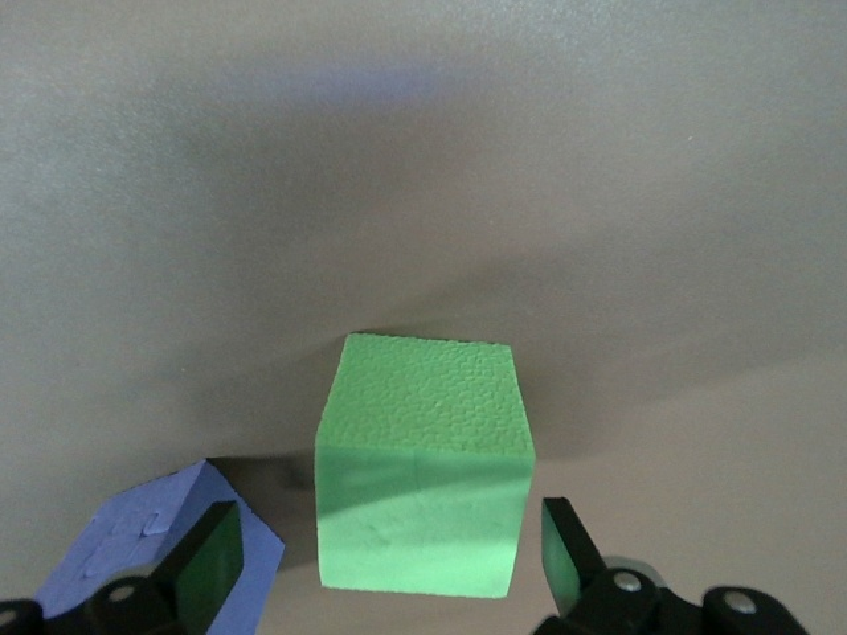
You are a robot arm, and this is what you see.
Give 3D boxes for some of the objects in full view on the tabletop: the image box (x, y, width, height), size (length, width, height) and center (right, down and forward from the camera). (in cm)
- green foam block: [315, 333, 220, 265], [5.8, 5.8, 6.1], [-0.1, 4.5, 17.3] cm

